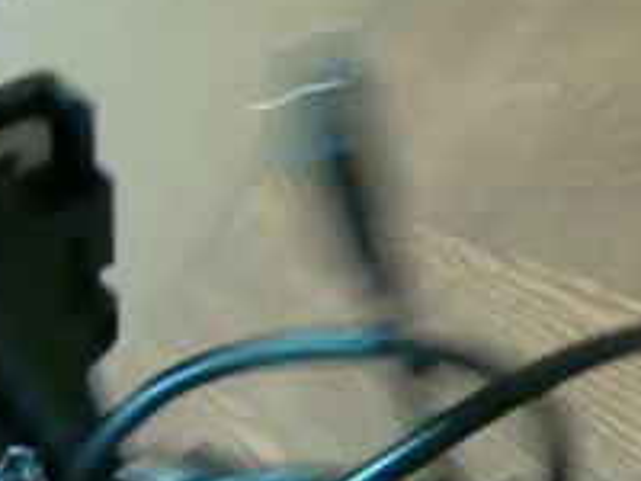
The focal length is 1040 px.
please estimate depth for pixel (110, 117)
(in centimetres) Round it.
Answer:
105 cm
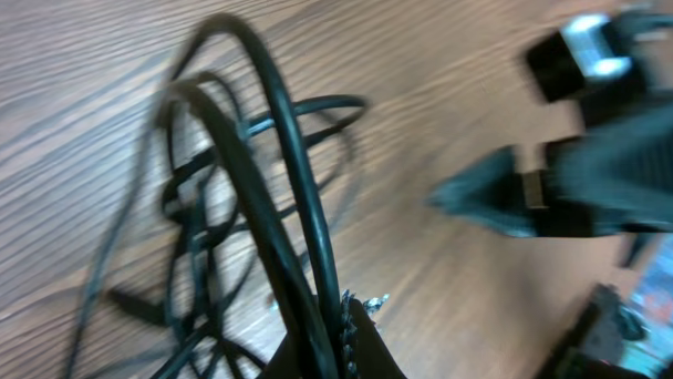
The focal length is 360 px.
please estimate depth for pixel (24, 139)
(in centimetres) Round it.
Answer:
24 cm
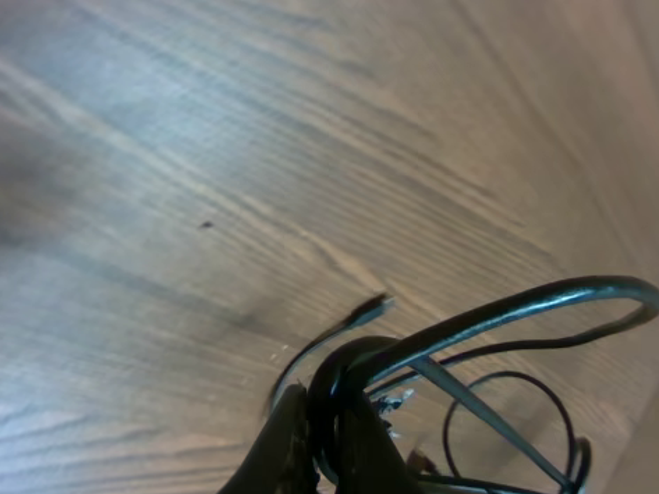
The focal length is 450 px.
please estimate depth for pixel (266, 413)
(in centimetres) Round it.
Answer:
35 cm
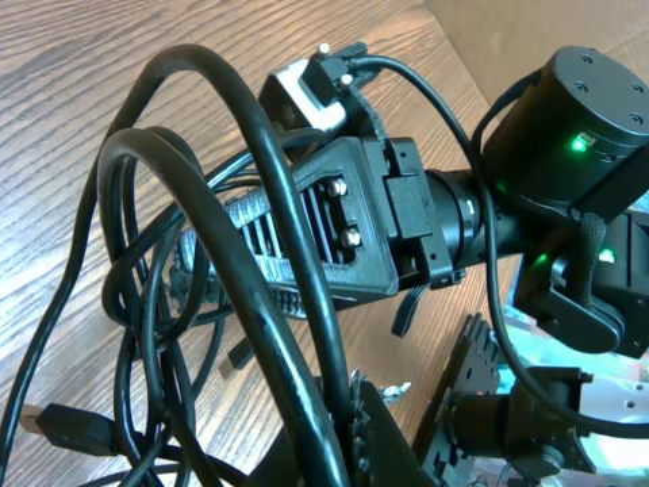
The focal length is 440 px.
please estimate depth for pixel (269, 321)
(in centimetres) Round it.
Answer:
7 cm
